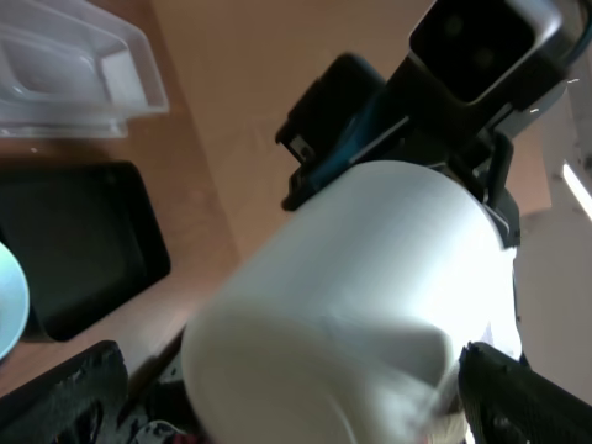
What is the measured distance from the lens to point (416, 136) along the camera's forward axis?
18.5cm

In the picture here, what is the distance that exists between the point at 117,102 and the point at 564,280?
479.0 centimetres

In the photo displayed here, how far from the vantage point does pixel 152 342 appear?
1.961ft

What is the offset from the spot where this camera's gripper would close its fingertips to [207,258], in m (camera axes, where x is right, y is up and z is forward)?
(-0.183, -0.042, 0.746)

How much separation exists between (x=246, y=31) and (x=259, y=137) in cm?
23.9

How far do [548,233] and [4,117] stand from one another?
186.61 inches

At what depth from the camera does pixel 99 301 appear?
52.2cm

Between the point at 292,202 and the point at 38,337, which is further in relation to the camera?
the point at 38,337

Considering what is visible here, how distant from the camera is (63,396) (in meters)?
0.074

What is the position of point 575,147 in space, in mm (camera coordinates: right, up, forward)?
(2737, 732, 3935)

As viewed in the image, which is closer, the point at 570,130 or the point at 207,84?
the point at 207,84

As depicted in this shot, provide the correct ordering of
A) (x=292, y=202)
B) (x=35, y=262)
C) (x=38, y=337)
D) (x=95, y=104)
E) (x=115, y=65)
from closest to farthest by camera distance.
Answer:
1. (x=292, y=202)
2. (x=38, y=337)
3. (x=35, y=262)
4. (x=95, y=104)
5. (x=115, y=65)

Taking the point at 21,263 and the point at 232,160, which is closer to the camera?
the point at 21,263

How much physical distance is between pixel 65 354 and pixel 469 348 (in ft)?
1.589

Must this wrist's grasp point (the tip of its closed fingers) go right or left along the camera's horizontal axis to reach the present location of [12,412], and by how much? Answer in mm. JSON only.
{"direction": "left", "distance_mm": 43}

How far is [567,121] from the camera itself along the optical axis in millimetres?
3906

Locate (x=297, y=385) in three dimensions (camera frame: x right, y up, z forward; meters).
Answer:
(0.000, -0.033, 0.081)

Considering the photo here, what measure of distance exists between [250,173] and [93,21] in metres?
0.468

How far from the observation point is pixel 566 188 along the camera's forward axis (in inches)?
160.20

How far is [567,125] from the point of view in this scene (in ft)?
12.872

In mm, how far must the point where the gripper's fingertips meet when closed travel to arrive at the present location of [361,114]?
116

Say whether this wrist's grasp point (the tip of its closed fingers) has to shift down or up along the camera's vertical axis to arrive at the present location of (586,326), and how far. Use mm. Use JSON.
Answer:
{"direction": "down", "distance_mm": 1053}

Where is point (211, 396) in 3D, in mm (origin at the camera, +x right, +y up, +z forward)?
(-19, -40, 91)

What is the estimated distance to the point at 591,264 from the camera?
4.108m

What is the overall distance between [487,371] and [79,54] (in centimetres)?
70.4

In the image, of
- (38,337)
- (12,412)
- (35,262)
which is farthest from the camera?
(35,262)

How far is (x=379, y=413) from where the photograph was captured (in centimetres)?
7.8
